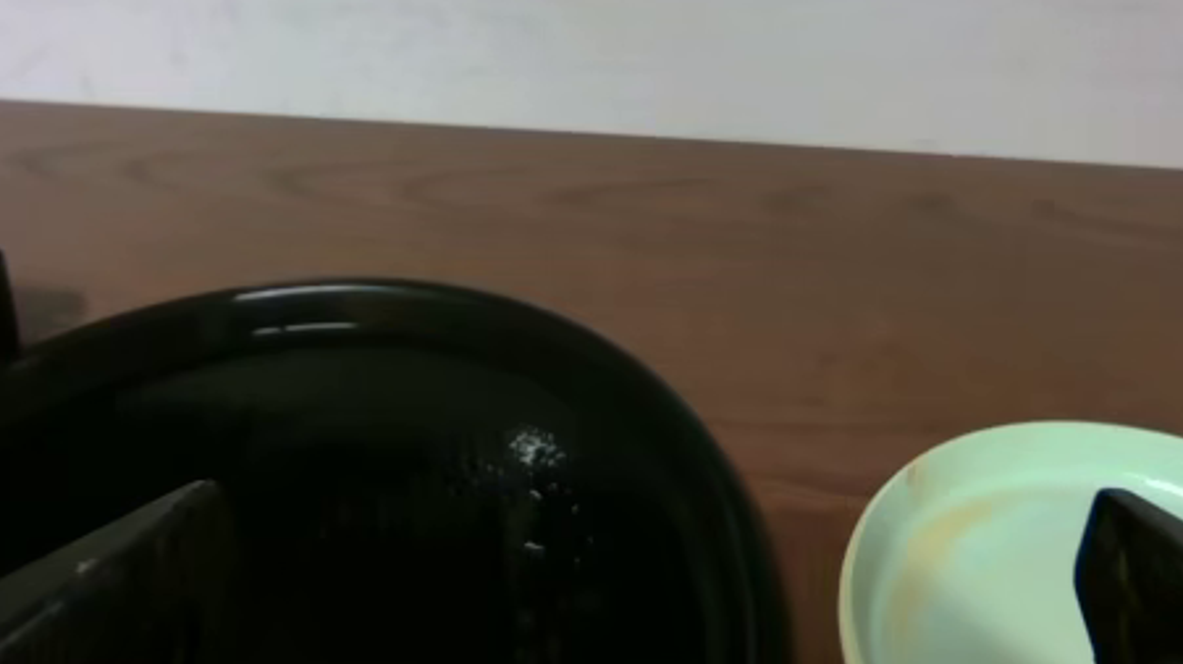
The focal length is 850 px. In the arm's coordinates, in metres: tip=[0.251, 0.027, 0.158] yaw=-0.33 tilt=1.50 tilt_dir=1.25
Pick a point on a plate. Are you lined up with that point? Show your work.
Plate: pixel (1021, 570)
Where the gripper would land if lowered straight down: below the image
Gap right in the image ~ 0.116 m
Gap up in the image ~ 0.131 m
Image right, in the arm's axes = (cos(yaw), sin(yaw)) = (cos(-0.33), sin(-0.33)) = (0.946, -0.324)
Image up, in the arm's axes = (-sin(yaw), cos(yaw)) = (0.324, 0.946)
Move = gap right * image right + gap up * image up = 0.116 * (0.946, -0.324) + 0.131 * (0.324, 0.946) = (0.152, 0.086) m
New position = tip + move = (0.251, 0.027) + (0.152, 0.086) = (0.403, 0.113) m
Length of the move = sqrt(0.152**2 + 0.086**2) = 0.175 m
Lined up (within 0.02 m)? 0.175 >= 0.02, so no
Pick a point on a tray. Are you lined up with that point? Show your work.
Tray: pixel (344, 465)
Where the gripper would land if lowered straight down: below the image
Gap right in the image ~ -0.123 m
Gap up in the image ~ 0.176 m
Image right, in the arm's axes = (cos(yaw), sin(yaw)) = (cos(-0.33), sin(-0.33)) = (0.946, -0.324)
Image up, in the arm's axes = (-sin(yaw), cos(yaw)) = (0.324, 0.946)
Move = gap right * image right + gap up * image up = -0.123 * (0.946, -0.324) + 0.176 * (0.324, 0.946) = (-0.059, 0.206) m
New position = tip + move = (0.251, 0.027) + (-0.059, 0.206) = (0.192, 0.233) m
Length of the move = sqrt((-0.059)**2 + 0.206**2) = 0.214 m
Lined up (within 0.02 m)? 0.214 >= 0.02, so no
